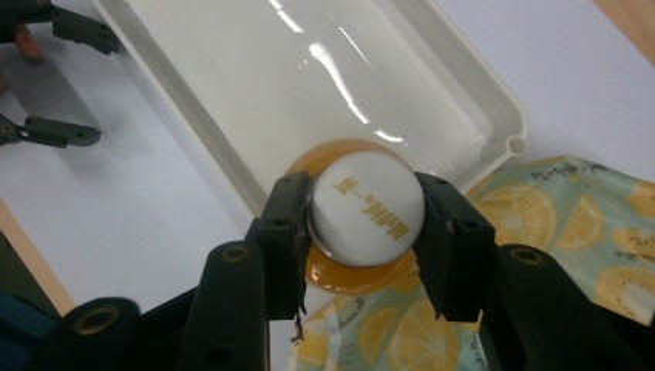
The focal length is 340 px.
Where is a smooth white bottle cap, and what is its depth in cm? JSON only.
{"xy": [366, 206], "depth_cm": 9.0}
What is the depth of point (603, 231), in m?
0.221
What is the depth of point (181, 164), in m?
0.271
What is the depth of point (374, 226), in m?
0.090
